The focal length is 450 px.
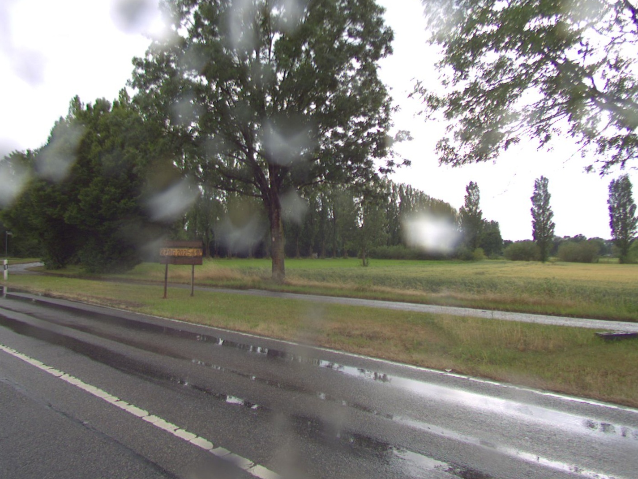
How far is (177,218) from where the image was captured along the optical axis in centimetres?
2603

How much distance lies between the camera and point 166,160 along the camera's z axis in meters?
18.8

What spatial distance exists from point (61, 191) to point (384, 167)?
1853cm

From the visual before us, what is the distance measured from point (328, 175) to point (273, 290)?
16.4ft

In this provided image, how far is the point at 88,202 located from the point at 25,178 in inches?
283

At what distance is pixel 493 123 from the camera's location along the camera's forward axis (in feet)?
35.9

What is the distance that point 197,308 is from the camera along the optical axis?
11230 millimetres

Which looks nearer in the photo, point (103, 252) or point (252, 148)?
point (252, 148)

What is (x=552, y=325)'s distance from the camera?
32.0ft

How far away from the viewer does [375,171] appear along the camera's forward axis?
21408mm

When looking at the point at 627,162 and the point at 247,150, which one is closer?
the point at 627,162

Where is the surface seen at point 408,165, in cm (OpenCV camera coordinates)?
(378, -311, 1967)

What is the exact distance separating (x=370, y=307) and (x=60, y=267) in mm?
26243

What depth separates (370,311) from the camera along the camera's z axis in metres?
11.3

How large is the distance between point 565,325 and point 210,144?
14715 mm

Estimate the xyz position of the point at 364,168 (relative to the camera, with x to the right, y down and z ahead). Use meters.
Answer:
(1.93, -2.98, 19.55)

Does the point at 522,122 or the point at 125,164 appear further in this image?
the point at 125,164

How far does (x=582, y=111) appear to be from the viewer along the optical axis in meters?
8.83

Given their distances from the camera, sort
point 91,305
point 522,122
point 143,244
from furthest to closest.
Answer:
point 143,244 > point 91,305 > point 522,122

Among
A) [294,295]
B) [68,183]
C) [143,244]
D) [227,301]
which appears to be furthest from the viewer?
[143,244]

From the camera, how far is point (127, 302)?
12.6m

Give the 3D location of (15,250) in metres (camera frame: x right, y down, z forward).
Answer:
(-48.89, 1.78, 67.62)

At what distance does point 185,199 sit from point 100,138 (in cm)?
584
